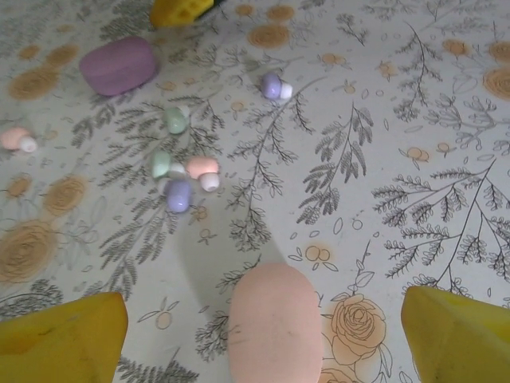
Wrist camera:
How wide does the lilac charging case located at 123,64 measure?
5.7 cm

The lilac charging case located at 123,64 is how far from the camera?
24.4 cm

